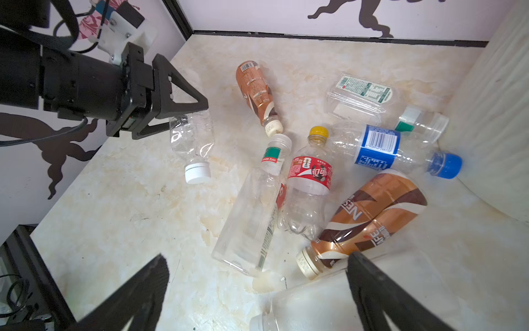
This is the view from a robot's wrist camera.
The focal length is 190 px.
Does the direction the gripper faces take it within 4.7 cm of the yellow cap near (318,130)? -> no
